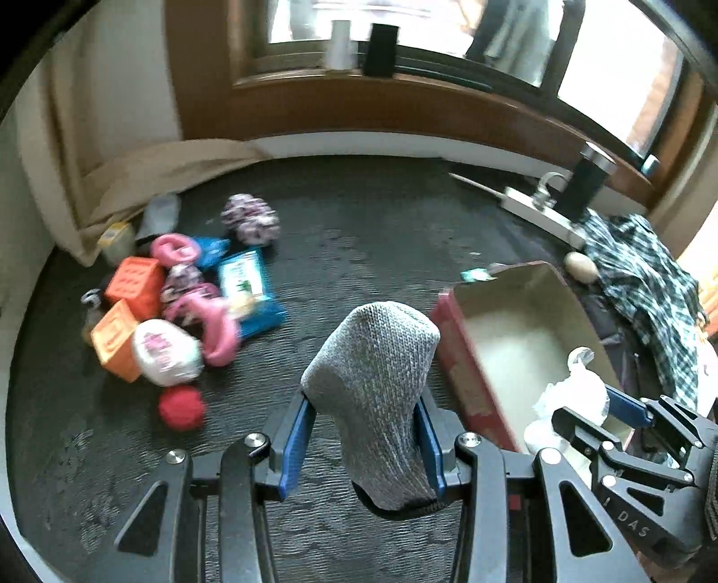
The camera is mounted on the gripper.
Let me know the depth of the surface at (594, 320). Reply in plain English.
From where the picture was taken, the surface at (594, 320) is about 32.7 cm away.
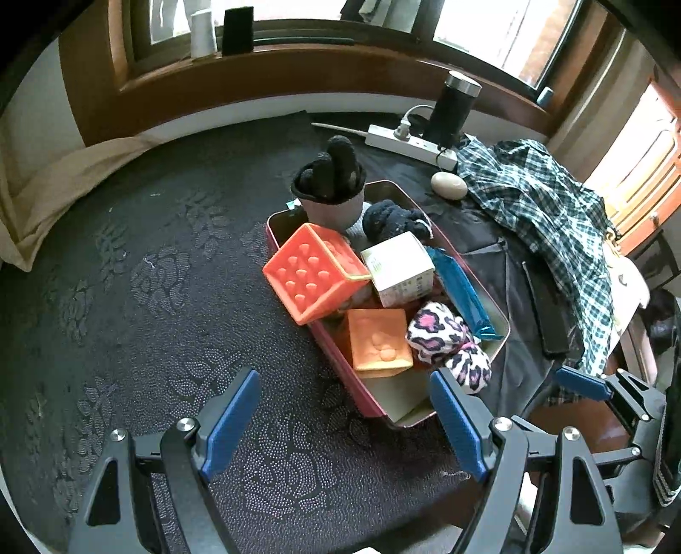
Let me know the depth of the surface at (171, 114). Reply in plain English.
From where the picture was taken, the surface at (171, 114) is about 33.7 cm away.
